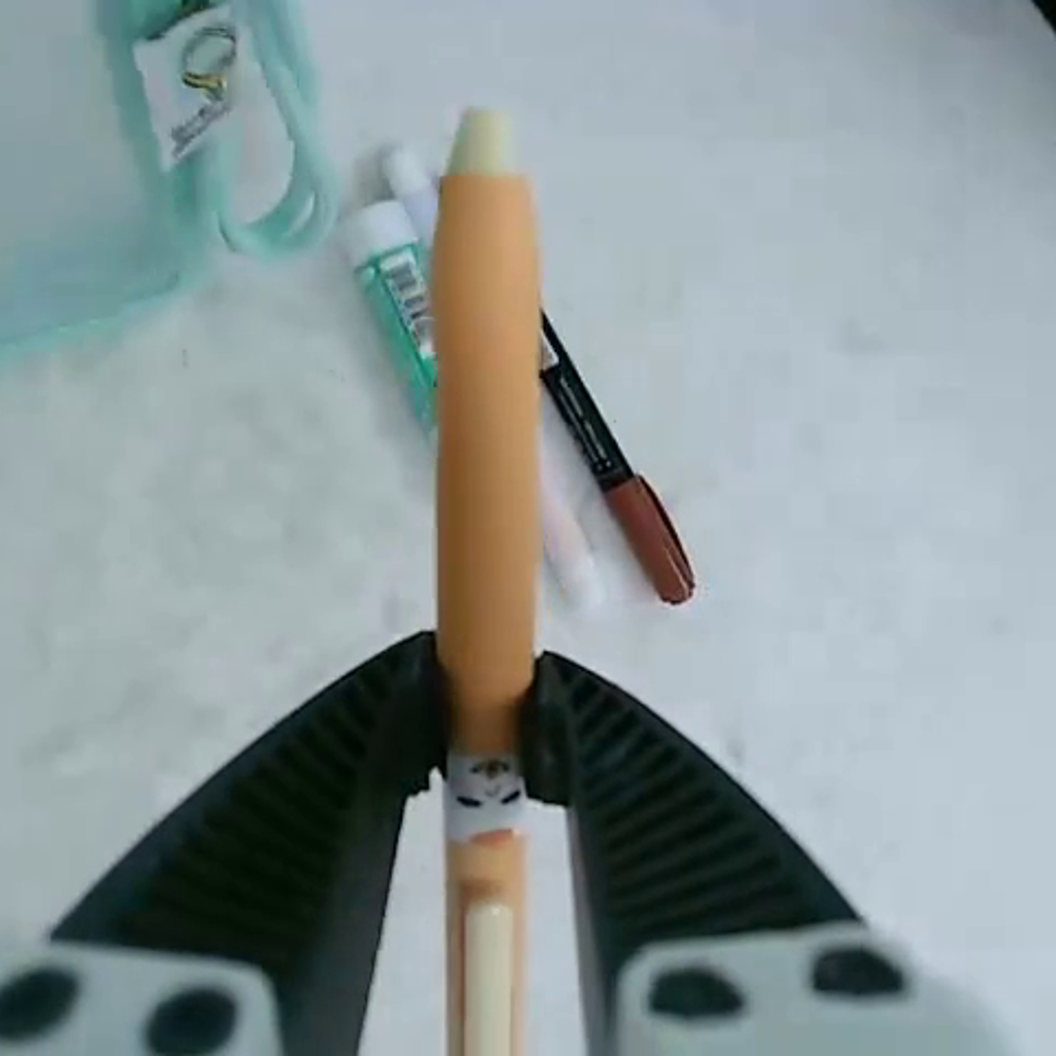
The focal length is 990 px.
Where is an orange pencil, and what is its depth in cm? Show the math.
Location: (487, 247)
Opposite edges: (438, 583), (535, 583)
Apparent size = 535 − 438 = 97 px
Actual size ≈ 1.2 cm
Distance = focal length × actual size ÷ apparent size = 990 × 1.2 ÷ 97 = 12.2 cm
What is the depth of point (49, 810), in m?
0.26
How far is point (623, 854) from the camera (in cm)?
10.0
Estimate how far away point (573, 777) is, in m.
0.11
